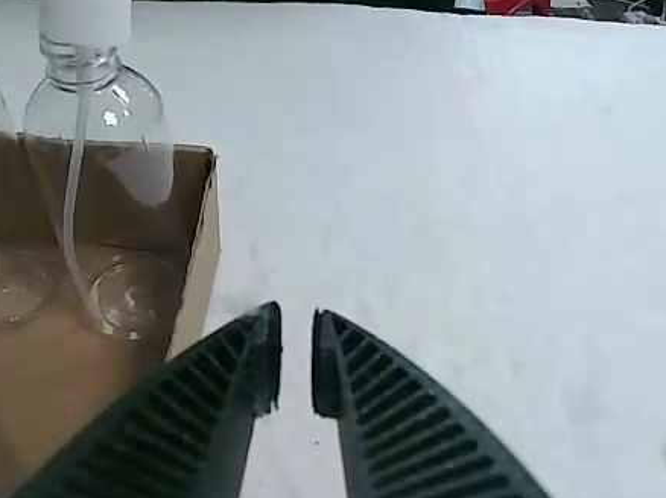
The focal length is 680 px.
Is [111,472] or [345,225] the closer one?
[111,472]

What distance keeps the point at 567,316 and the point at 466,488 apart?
24.1 cm

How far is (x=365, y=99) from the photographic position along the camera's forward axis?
17.34 inches

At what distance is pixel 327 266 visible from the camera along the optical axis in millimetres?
323

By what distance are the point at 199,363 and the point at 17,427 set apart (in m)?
0.166

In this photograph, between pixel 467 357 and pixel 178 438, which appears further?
pixel 467 357

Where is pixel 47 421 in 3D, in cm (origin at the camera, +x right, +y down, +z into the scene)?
(-10.5, 6.4, 25.3)

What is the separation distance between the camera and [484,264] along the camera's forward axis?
33.4cm

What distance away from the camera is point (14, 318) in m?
0.286

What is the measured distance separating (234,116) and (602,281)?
8.89 inches

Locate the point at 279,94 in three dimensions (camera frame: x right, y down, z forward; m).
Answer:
(-0.034, -0.098, 0.434)

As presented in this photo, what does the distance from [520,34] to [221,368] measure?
47.8cm

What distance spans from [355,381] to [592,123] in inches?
14.91

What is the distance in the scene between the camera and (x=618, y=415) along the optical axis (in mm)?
276

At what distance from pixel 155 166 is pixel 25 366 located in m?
0.098

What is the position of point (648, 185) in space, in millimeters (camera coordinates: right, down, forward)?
(180, -36, 397)

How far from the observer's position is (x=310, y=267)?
1.055 feet

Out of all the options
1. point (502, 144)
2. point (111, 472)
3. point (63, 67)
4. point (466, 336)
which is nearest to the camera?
point (111, 472)

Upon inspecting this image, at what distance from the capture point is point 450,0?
0.687 m

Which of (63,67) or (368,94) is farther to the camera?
(368,94)

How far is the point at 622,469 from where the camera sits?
0.837 ft

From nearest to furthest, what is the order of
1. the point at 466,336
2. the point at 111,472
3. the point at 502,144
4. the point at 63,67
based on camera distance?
the point at 111,472, the point at 63,67, the point at 466,336, the point at 502,144

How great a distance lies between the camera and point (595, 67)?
0.499m
